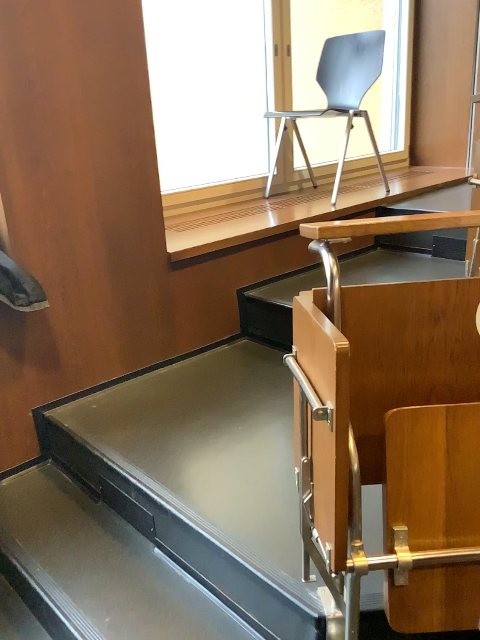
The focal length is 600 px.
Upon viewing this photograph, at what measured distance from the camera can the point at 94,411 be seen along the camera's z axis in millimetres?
2150

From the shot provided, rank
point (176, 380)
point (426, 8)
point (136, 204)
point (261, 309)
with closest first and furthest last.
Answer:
point (136, 204) → point (176, 380) → point (261, 309) → point (426, 8)

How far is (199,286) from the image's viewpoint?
2532 mm

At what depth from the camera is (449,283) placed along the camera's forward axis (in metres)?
1.11

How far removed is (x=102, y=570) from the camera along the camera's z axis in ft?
5.43

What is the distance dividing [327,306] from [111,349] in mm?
1375

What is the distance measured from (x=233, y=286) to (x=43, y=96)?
1119mm

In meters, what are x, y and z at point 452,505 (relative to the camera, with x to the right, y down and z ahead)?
(0.38, 0.33, 1.09)

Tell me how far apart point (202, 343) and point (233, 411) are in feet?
1.84

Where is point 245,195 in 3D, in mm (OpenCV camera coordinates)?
(27, -700, 3417)

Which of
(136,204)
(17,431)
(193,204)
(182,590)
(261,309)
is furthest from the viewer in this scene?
(193,204)

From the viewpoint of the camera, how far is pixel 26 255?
197cm

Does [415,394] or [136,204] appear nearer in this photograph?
[415,394]

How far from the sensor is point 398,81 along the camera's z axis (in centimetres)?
421

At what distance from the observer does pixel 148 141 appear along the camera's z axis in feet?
7.22

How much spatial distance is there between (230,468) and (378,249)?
1949mm

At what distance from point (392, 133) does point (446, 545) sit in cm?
371

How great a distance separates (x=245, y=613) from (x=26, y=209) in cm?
136

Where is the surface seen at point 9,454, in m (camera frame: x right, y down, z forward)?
(-0.80, 0.47, 2.09)

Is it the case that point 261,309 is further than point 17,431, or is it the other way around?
point 261,309

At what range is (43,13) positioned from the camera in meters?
1.85

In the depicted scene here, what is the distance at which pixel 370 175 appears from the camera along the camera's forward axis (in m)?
3.92

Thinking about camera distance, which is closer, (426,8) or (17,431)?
(17,431)
